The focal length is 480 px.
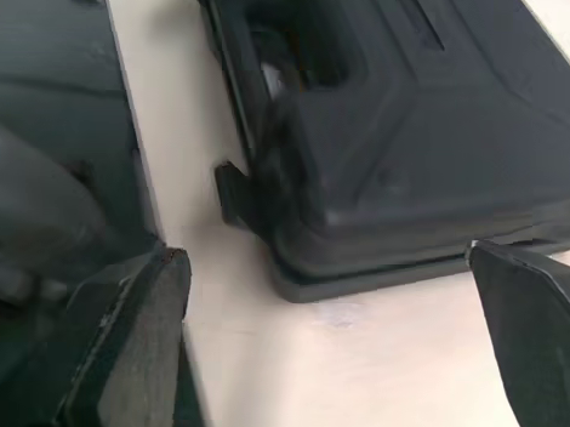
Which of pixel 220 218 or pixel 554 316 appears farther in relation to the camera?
pixel 220 218

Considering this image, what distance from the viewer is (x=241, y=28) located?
24.1 cm

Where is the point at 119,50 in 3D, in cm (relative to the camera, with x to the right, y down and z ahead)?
(-9.6, -9.5, 27.9)

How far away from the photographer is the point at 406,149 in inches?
7.23

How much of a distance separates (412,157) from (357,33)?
2.79 inches

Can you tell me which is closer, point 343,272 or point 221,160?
point 343,272

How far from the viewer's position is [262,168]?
0.641ft

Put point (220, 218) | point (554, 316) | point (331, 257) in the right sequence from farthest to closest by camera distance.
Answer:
1. point (220, 218)
2. point (331, 257)
3. point (554, 316)

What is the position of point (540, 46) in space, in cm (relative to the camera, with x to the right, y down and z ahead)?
(13.3, -8.7, 24.2)

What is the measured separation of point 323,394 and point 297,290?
44mm

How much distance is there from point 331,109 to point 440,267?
0.290 ft

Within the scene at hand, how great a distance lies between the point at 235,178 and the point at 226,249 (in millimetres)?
39

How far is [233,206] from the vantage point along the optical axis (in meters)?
0.193

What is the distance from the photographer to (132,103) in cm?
25.9

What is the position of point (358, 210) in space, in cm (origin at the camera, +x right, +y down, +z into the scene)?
(2.6, -0.1, 16.6)

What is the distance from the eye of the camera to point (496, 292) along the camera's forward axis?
8.8cm

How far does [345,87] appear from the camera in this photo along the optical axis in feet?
0.641

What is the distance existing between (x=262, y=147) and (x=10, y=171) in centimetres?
30.1

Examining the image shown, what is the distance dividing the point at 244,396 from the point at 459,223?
0.109 meters

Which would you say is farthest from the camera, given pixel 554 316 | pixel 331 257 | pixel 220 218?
pixel 220 218

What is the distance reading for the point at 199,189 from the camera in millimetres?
238

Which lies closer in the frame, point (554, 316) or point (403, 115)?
point (554, 316)

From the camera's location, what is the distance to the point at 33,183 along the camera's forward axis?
16.67 inches
